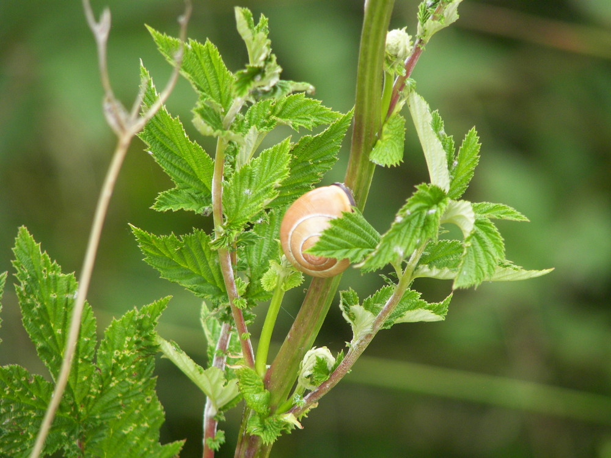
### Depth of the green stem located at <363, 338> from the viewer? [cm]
20.9

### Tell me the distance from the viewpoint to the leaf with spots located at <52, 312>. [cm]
22.3

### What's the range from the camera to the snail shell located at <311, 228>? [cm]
20.9

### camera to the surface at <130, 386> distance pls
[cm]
22.6

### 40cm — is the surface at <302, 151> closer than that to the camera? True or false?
true

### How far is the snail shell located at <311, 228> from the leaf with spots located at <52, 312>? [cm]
6.8

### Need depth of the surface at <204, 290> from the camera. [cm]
22.2

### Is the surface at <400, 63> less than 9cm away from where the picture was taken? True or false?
false

